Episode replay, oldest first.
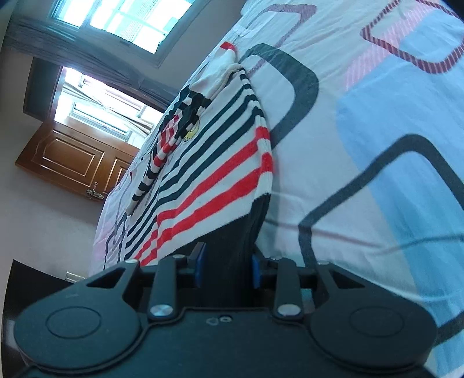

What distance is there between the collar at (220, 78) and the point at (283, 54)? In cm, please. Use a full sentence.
The collar at (220, 78) and the point at (283, 54) sit about 13.6 cm from each other.
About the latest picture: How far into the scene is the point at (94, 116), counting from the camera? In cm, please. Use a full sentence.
The depth of the point at (94, 116) is 333.9 cm.
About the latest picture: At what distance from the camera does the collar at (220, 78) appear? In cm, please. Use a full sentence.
The collar at (220, 78) sits 33.2 cm from the camera.
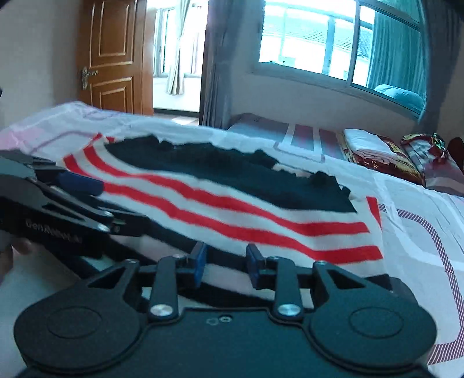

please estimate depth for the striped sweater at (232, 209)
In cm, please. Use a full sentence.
The depth of the striped sweater at (232, 209) is 20.9 cm.
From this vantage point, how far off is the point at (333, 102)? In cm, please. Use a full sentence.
The point at (333, 102) is at a depth of 151.6 cm.
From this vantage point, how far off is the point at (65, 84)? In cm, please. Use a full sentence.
The camera sees the point at (65, 84) at a depth of 123.5 cm.
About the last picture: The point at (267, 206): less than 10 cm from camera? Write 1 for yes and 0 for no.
0
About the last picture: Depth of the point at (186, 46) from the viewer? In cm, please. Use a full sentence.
The z-distance from the camera to the point at (186, 46) is 299.5 cm.
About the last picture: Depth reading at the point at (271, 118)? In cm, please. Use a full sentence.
The range from the camera to the point at (271, 118) is 173.0 cm.
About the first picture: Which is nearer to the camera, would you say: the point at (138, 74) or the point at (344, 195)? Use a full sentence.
Comparing how far the point at (138, 74) and the point at (344, 195) are from the camera, the nearer is the point at (344, 195).
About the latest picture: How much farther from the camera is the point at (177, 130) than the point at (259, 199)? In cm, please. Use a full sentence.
Compared with the point at (259, 199), the point at (177, 130) is farther from the lens by 19.9 cm.
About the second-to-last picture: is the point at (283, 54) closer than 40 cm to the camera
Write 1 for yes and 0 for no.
1
